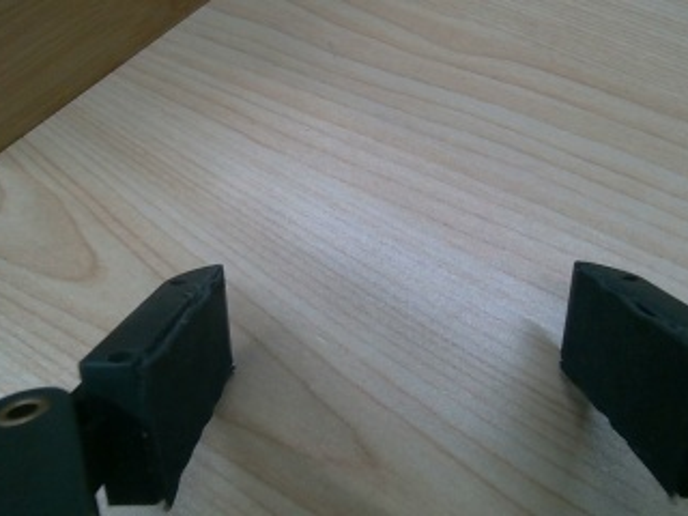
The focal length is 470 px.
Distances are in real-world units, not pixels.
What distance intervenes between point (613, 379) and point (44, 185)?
0.464 ft

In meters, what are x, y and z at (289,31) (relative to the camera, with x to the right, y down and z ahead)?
(-0.019, -0.078, 0.160)

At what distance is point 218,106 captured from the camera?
0.142 metres

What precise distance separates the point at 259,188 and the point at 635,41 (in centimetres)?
13.5

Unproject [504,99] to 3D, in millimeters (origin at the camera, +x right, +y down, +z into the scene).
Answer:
(49, -48, 141)

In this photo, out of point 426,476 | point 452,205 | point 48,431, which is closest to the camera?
point 48,431

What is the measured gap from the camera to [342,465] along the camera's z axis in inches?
3.59

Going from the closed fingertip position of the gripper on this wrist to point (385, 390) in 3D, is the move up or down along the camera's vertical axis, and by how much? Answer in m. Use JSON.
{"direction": "down", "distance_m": 0.021}

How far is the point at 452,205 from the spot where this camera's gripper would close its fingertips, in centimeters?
2.8

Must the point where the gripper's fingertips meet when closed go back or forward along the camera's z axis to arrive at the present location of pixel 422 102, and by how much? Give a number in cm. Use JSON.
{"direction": "forward", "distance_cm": 2.9}

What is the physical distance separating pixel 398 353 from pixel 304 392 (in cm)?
2.2

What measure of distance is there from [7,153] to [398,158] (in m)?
0.111

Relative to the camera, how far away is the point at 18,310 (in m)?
0.110

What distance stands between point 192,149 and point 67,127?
0.129 ft

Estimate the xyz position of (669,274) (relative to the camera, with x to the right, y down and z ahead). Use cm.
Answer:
(7.9, 0.4, 11.0)

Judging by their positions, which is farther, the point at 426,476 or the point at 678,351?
the point at 426,476

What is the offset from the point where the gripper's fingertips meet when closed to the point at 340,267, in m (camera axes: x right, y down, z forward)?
(-0.013, -0.004, 0.001)

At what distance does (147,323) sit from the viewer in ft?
0.217

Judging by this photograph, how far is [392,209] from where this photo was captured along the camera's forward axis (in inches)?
4.78

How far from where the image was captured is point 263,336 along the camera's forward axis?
10.5 centimetres

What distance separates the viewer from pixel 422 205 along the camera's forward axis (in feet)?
0.399

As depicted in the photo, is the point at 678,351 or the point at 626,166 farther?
the point at 626,166

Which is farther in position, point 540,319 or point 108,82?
point 108,82

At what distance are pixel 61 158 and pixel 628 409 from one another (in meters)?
0.148

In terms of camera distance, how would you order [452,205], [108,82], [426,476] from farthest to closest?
[108,82] > [452,205] > [426,476]

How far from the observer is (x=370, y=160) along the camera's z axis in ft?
0.426

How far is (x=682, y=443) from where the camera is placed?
5.9 centimetres
